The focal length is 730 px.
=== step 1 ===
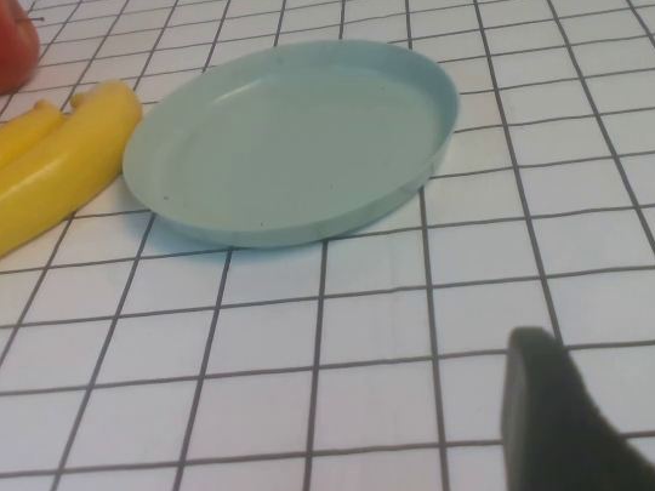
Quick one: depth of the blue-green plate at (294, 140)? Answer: 44.2 centimetres
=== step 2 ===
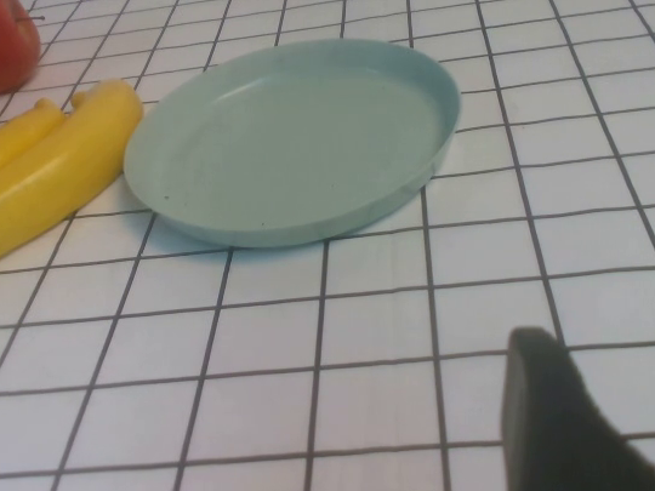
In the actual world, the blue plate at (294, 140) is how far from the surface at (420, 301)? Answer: 15.8 centimetres
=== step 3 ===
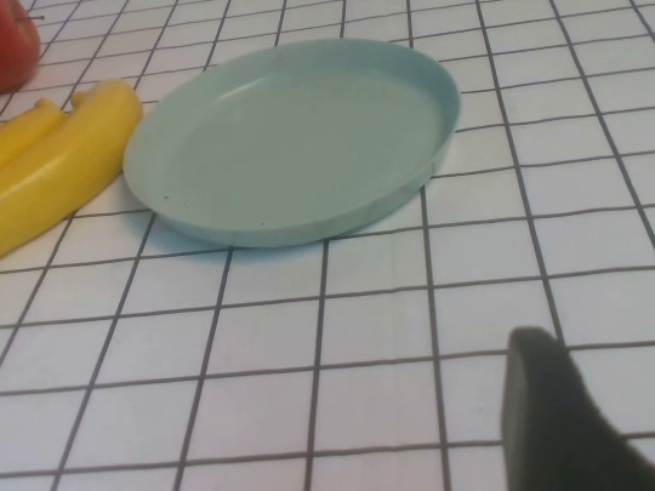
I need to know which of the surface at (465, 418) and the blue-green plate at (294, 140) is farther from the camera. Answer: The blue-green plate at (294, 140)
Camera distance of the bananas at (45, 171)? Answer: 40.4 centimetres
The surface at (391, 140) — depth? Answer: 42.0 centimetres
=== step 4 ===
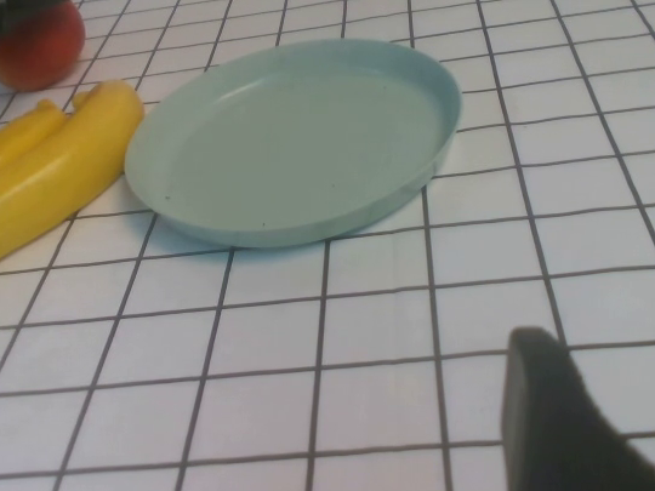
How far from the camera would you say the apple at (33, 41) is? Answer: 52.5 centimetres
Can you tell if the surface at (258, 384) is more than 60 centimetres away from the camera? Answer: Nope
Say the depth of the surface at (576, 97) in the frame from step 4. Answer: 42.5 centimetres
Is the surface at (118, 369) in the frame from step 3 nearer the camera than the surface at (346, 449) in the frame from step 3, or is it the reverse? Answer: The surface at (346, 449) in the frame from step 3
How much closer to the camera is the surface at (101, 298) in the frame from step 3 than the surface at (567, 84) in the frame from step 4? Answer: 7.0 centimetres
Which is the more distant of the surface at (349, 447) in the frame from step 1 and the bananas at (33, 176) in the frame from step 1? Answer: The bananas at (33, 176) in the frame from step 1
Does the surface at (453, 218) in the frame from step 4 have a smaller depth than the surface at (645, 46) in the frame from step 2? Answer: Yep
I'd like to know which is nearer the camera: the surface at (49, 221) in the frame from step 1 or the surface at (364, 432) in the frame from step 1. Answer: The surface at (364, 432) in the frame from step 1
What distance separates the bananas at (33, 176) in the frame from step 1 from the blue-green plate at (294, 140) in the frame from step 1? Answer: 14.6 centimetres
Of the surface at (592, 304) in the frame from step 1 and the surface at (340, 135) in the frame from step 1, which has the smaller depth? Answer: The surface at (592, 304) in the frame from step 1
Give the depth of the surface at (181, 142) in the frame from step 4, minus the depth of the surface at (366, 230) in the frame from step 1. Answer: 8.7 centimetres
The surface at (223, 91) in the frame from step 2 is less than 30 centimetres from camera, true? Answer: Nope
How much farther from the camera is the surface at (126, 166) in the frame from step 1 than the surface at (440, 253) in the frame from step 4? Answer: 7.3 centimetres
